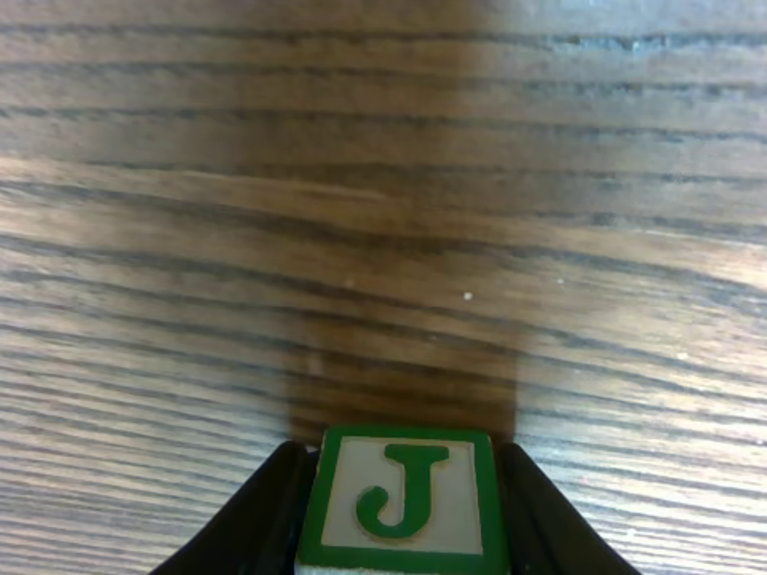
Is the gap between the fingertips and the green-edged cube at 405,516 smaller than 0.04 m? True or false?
true
